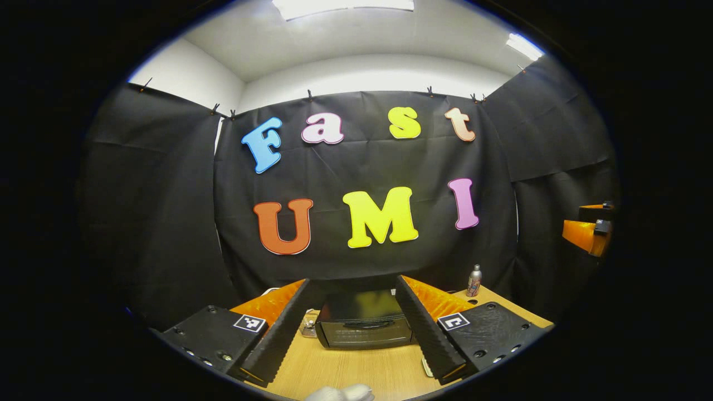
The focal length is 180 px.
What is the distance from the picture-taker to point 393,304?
438mm

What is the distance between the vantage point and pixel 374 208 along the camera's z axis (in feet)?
2.632

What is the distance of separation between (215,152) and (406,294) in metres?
1.121

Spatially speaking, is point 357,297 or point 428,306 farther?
point 357,297

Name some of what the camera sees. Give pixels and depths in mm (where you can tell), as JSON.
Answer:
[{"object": "small tray", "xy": [426, 368]}, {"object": "oven", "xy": [365, 326], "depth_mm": 345}]

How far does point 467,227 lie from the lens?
2.484ft

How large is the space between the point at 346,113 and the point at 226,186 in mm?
789

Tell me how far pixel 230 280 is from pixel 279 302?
926mm

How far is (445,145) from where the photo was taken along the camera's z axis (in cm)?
83.0

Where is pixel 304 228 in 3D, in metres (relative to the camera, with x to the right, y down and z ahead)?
(-0.228, 0.122, 0.786)

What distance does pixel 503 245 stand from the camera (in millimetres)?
727

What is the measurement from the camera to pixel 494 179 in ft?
2.530

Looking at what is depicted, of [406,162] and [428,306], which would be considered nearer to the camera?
[428,306]

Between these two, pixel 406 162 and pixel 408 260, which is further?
pixel 406 162

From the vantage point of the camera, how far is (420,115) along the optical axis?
88.9cm

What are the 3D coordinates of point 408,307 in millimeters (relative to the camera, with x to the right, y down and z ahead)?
(38, 84, 104)

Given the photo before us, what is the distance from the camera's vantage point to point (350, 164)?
0.850m

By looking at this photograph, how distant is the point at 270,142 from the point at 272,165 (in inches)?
6.32
